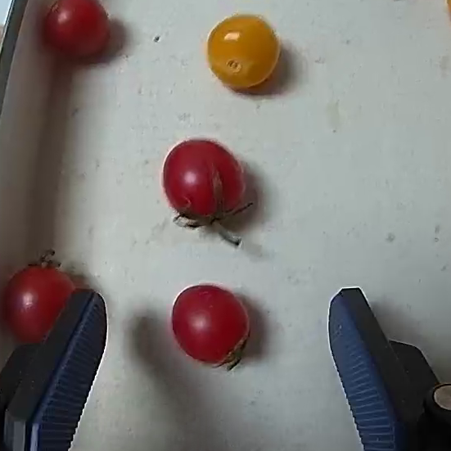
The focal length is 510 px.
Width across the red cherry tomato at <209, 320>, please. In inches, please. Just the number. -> 0.8
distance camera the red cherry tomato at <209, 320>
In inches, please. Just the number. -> 4.7
